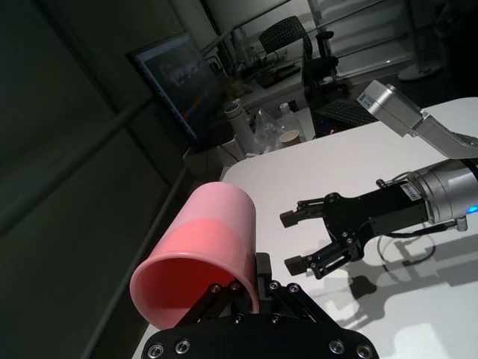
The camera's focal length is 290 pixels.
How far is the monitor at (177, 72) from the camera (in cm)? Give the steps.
Actual size ≈ 35.5 cm
Opposite edges: (156, 42), (211, 122)
Size in pixels = √((211 - 156)² + (122 - 42)²) = 97 px
Depth = focal length × actual size / size in pixels = 290 × 35.5 / 97 = 106.1 cm
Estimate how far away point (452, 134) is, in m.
0.247
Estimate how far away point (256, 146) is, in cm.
118.2
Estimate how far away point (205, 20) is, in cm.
306.7
